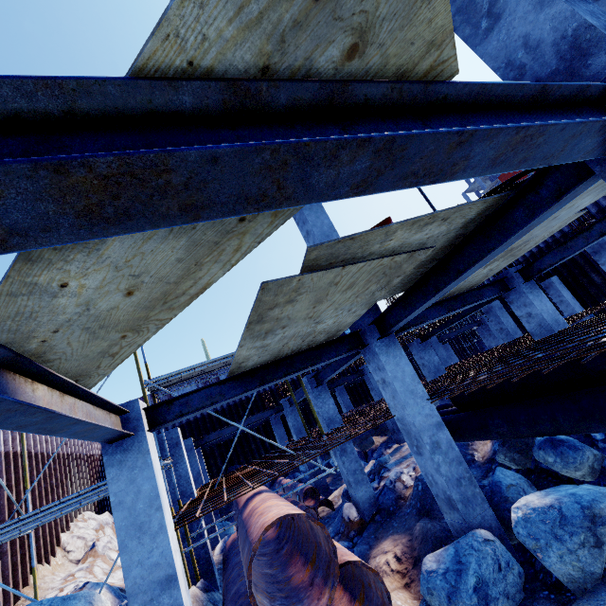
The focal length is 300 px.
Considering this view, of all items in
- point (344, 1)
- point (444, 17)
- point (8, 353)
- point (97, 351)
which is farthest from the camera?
point (97, 351)

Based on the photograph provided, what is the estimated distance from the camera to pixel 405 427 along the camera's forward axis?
609 cm

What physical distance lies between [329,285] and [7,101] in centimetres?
288

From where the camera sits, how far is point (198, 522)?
833 cm

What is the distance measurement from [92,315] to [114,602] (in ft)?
38.6

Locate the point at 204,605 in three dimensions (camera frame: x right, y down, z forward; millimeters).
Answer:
(-1958, 5987, 5996)

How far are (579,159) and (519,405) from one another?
18.3 ft

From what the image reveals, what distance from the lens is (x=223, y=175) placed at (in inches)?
41.9

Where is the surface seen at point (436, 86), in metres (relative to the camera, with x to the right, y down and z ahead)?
(0.69, -1.12, 1.57)

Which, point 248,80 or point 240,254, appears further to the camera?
point 240,254

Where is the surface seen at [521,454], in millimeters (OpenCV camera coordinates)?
(4992, 3454, 6930)

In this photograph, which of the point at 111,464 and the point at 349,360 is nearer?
the point at 111,464

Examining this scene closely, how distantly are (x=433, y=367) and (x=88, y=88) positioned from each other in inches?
519

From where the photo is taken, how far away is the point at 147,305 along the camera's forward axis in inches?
91.1

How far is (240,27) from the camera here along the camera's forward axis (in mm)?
1031

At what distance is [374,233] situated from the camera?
9.68 feet

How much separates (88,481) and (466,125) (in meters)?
22.4

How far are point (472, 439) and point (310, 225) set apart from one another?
21.5 ft

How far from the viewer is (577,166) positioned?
2875 millimetres

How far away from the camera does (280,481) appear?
15938mm

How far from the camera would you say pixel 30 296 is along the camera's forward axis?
1.74 meters

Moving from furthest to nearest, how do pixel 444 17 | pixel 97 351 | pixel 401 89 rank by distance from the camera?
pixel 97 351, pixel 401 89, pixel 444 17
